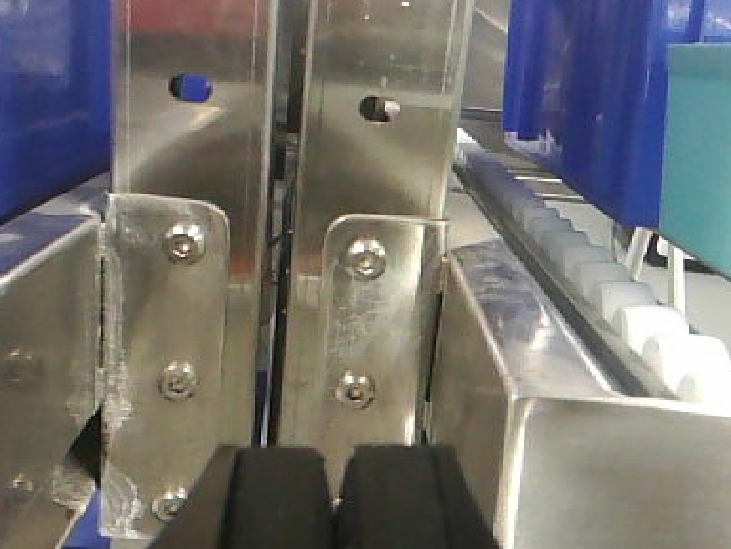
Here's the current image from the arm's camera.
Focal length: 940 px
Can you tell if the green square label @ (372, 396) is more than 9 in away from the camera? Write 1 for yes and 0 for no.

This image doesn't seem to have a green square label in it.

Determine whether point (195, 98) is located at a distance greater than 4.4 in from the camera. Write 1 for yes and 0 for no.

1

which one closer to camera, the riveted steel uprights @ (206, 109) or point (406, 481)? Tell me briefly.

Of point (406, 481) and the riveted steel uprights @ (206, 109), the one nearer the lens is point (406, 481).

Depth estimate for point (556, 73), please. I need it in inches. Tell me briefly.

Relative to the camera, point (556, 73) sits at a depth of 28.4 in.

